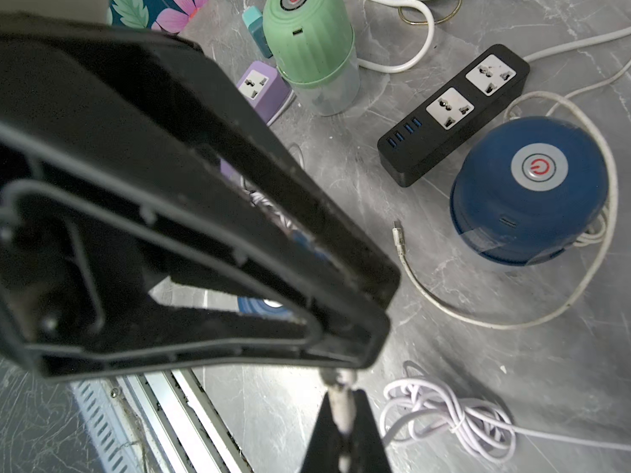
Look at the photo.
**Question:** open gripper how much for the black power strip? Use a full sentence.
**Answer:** The span of the black power strip from edge to edge is 5.7 cm.

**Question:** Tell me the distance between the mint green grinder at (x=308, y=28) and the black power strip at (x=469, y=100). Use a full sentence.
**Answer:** From the mint green grinder at (x=308, y=28) to the black power strip at (x=469, y=100) it is 16.7 cm.

